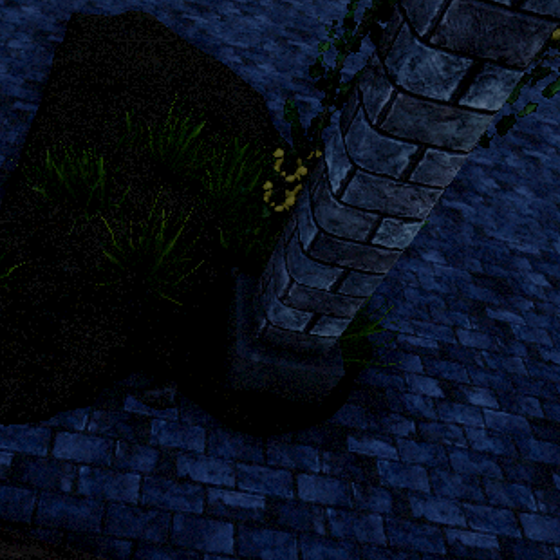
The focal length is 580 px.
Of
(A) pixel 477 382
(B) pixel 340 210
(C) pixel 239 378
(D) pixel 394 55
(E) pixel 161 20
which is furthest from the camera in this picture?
(E) pixel 161 20

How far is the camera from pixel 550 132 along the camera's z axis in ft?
28.3

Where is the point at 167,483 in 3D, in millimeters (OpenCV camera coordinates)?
(-684, 1185, 3364)

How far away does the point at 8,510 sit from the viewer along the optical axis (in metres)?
2.92

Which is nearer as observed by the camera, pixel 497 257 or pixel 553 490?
pixel 553 490

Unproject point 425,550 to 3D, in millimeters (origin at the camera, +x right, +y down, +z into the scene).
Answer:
(809, 1596, 3740)

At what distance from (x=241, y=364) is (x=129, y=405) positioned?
2.50 ft

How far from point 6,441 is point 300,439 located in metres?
1.86

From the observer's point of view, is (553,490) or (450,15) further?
(553,490)

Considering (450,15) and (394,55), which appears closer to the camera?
(450,15)

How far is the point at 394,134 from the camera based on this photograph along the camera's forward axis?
259 centimetres

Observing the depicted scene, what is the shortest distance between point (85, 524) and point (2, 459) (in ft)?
1.95

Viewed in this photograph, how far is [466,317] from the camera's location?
5.35 metres

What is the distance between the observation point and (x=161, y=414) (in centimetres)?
364

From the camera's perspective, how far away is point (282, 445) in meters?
3.83

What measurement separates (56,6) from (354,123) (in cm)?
574

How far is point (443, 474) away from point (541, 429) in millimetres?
1037

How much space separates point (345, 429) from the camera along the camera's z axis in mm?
4105

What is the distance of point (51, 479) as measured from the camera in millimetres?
3107

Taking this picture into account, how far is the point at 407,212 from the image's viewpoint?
9.52 feet

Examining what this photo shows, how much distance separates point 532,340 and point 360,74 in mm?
3394

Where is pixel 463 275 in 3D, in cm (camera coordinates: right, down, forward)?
(160, -6, 574)

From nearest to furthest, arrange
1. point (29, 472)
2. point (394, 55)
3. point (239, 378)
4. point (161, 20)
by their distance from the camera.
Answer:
point (394, 55) → point (29, 472) → point (239, 378) → point (161, 20)
